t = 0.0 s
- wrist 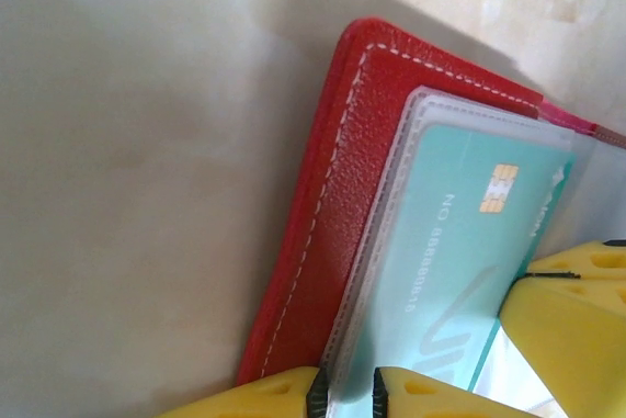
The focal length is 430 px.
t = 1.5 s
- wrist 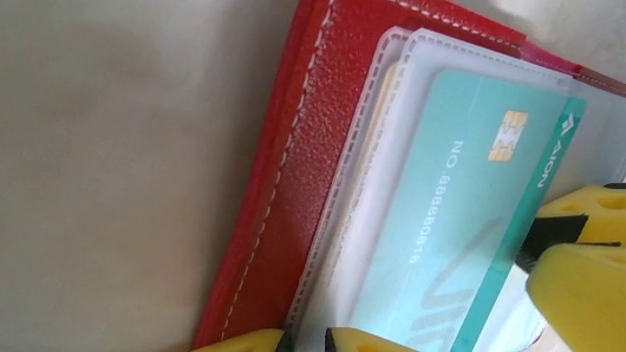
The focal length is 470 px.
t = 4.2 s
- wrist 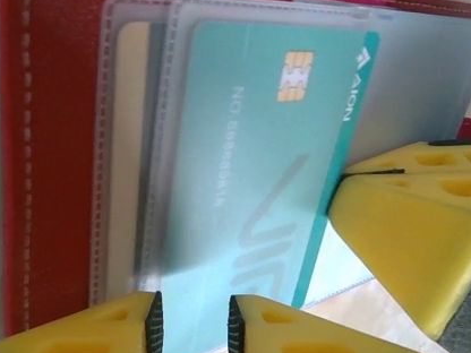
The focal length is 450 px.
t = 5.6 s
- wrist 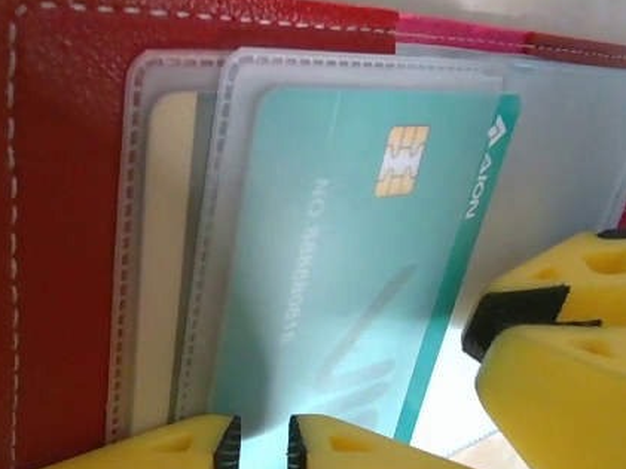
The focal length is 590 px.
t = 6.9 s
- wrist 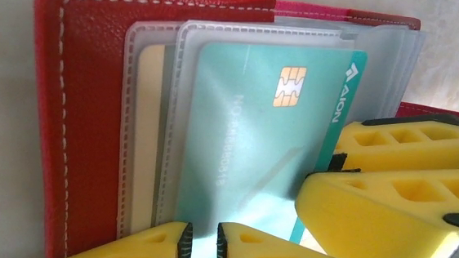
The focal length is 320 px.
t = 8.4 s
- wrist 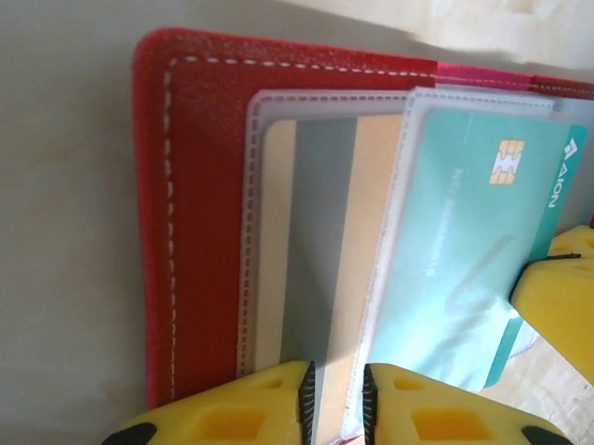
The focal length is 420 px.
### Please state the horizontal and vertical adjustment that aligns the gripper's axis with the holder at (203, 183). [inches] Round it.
1 in left, 2 in up

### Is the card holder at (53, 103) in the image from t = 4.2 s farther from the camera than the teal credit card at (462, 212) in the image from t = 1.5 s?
no

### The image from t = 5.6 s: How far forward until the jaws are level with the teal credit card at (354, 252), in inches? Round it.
~1 in

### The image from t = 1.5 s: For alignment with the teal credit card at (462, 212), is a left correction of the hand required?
no

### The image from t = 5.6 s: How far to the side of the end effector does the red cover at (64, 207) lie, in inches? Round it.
1 in left

